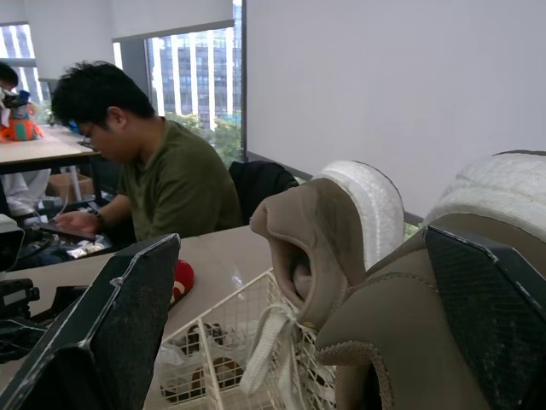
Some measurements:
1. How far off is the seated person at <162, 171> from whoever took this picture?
about 86.3 centimeters
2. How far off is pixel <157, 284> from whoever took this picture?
about 8.4 centimeters
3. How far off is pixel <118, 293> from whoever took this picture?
about 6.5 centimeters
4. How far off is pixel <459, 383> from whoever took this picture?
about 7.9 centimeters
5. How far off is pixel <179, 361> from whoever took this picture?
about 34.3 centimeters
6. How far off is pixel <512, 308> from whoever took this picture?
about 6.6 centimeters
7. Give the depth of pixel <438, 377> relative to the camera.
about 8.1 centimeters
